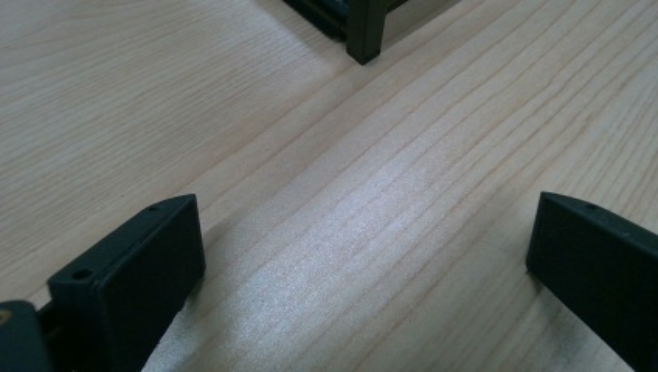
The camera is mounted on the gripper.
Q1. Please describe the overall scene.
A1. The view looks down on a light wood-grained surface with a soft patch of reflected light. Two black gripper fingers are visible at the lower left and right, with nothing held between them. Part of a dark, angular object is visible at the top edge.

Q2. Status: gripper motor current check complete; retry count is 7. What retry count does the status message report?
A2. 7 retries

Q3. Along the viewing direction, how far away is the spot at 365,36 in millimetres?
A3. ~138 mm

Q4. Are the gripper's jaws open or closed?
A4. They are open.

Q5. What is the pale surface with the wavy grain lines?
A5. It is a wooden or wood-effect surface, such as a tabletop.

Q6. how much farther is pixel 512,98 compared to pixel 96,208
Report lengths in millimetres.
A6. ~24 mm

